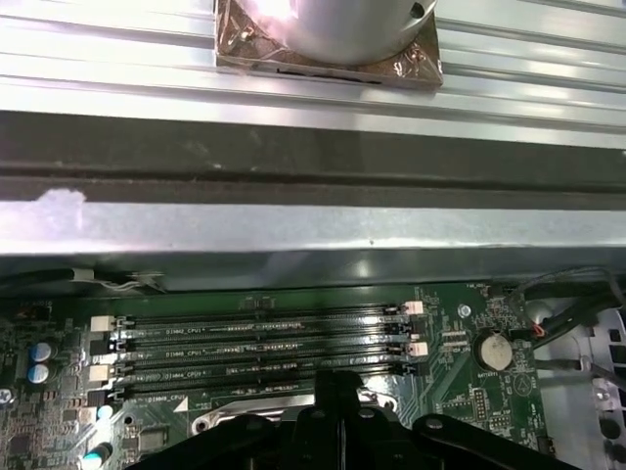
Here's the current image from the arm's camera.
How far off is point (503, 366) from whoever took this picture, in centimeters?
Approximately 21.5 cm

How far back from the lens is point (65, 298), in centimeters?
Approximately 17.8 cm

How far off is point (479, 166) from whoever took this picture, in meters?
Approximately 0.063 m

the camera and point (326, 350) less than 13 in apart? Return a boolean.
True

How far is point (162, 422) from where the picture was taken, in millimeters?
Approximately 177 mm

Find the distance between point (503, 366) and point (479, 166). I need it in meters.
Approximately 0.191 m

